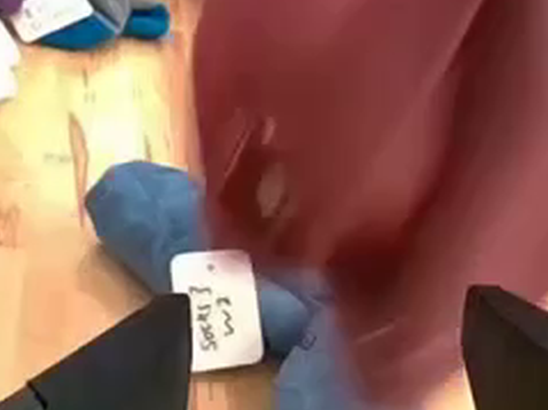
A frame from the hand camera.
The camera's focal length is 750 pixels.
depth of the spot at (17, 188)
372 mm
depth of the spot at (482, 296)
101 mm
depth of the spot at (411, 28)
129 mm
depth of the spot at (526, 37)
138 mm
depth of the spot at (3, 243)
338 mm
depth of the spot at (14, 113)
420 mm
